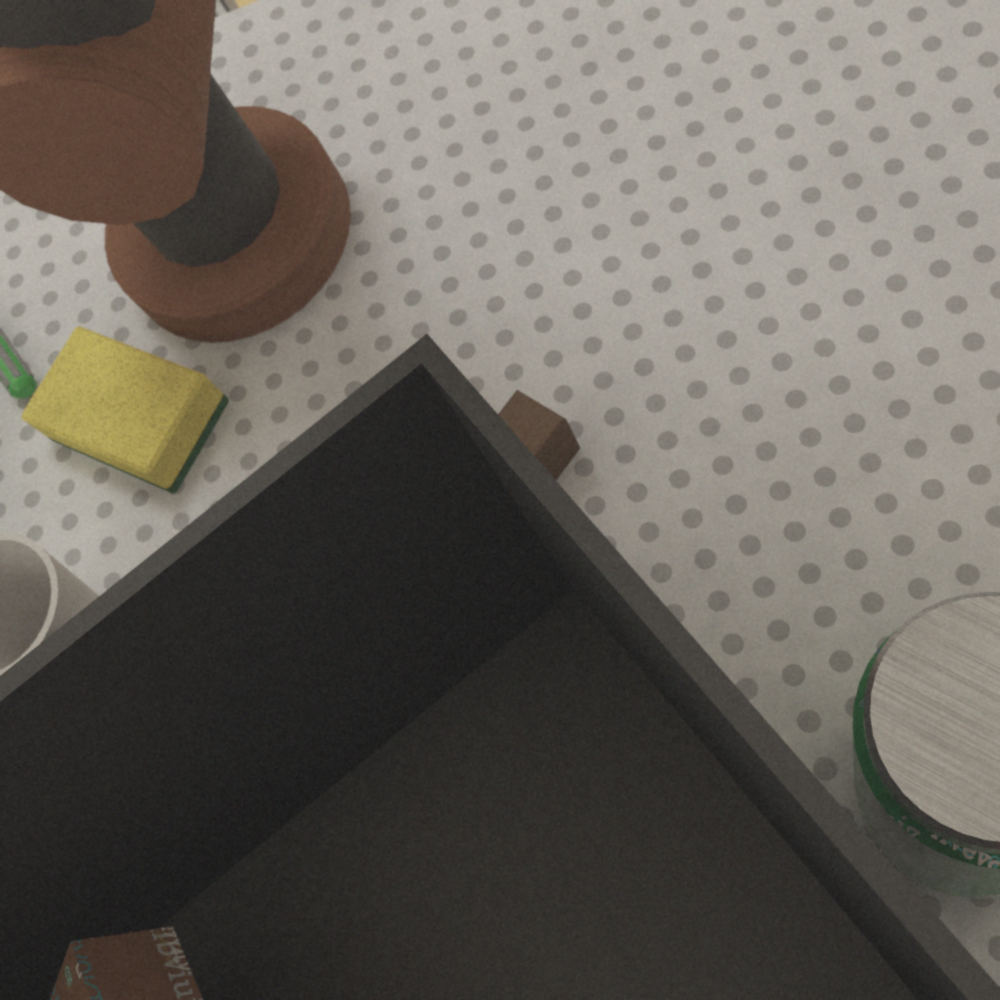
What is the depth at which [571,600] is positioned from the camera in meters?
0.561

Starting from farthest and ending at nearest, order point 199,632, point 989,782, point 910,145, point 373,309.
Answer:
point 373,309 > point 910,145 > point 199,632 > point 989,782

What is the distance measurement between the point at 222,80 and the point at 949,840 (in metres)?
0.576

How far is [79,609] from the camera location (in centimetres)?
55.1

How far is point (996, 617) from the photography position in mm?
388

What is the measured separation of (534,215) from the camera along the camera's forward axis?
0.645 metres

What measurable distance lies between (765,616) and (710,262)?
6.99 inches

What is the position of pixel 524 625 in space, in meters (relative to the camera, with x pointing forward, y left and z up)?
(0.559, -0.011, -0.055)

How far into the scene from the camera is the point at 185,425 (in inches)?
24.63

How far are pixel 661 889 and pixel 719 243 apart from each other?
0.300 m

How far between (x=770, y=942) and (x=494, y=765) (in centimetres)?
13.2

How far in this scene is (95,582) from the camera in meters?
0.632

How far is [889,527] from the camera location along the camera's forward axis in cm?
54.0

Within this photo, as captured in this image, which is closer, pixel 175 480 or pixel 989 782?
pixel 989 782

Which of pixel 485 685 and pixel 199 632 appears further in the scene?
pixel 485 685

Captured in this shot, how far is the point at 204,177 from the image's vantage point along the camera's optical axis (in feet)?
1.942

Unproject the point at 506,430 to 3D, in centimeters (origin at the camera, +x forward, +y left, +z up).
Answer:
(35.3, -0.2, 1.9)

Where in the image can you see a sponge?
[126, 408]
